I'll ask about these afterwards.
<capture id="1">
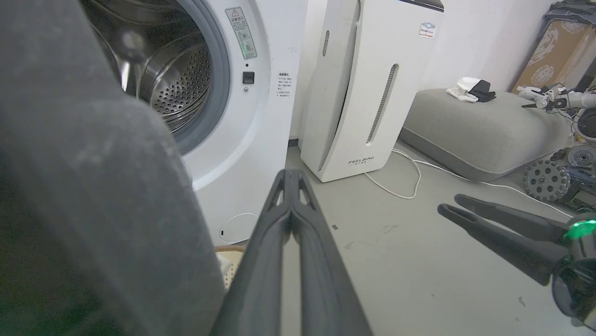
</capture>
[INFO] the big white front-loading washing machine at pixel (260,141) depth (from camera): 19.4 inches
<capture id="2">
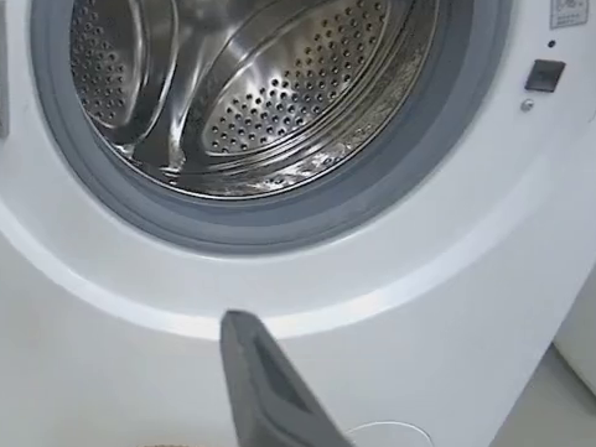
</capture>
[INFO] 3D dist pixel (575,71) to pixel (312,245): 8.8 inches
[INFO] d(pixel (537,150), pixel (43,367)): 17.9 inches
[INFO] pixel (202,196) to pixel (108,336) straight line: 6.0 inches
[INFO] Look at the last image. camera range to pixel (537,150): 21.4 inches
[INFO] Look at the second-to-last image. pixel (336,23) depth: 27.7 inches
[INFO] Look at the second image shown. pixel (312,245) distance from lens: 21.5 inches
